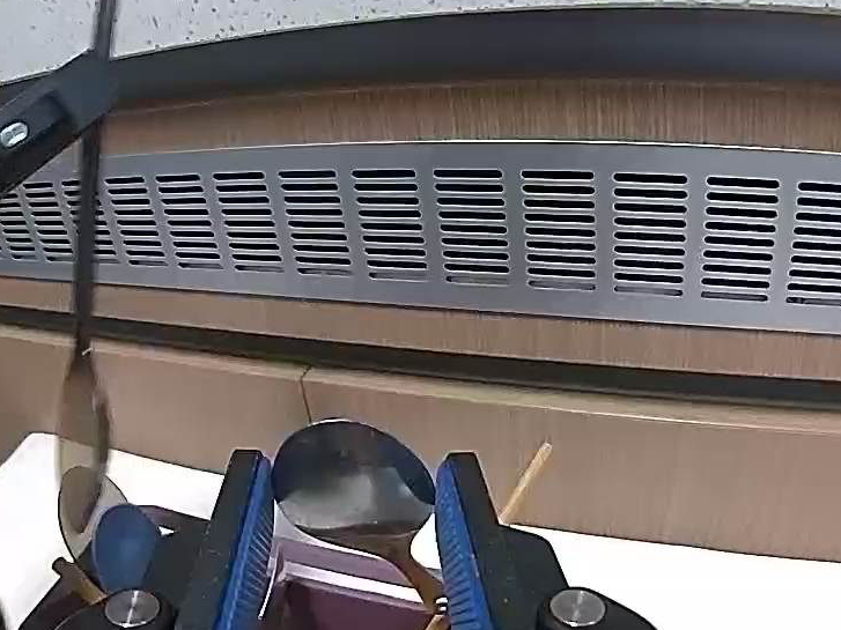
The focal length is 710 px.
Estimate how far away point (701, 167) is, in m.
0.248
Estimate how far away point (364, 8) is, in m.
0.249
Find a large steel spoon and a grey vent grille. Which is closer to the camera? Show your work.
Large steel spoon: at (348, 484), depth ~ 13.4 cm
Grey vent grille: at (670, 234), depth ~ 26.6 cm
Depths: 13.4 < 26.6
Closer to the camera: large steel spoon
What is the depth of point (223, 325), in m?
0.393
